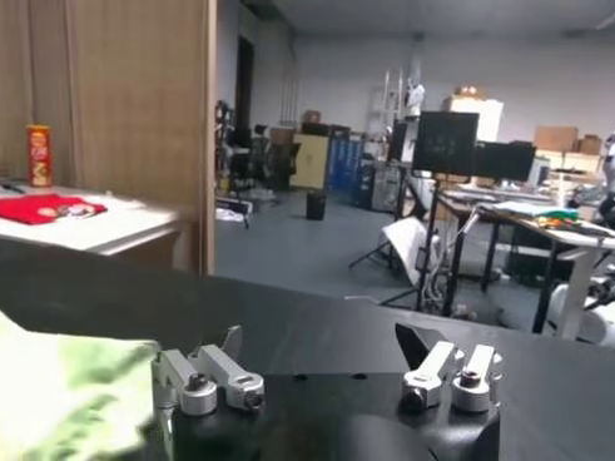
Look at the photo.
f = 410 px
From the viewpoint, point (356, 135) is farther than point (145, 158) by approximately 21 feet.
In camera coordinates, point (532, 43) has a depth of 23 feet.
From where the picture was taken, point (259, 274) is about 10 feet away.
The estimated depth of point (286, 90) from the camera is 26 feet.
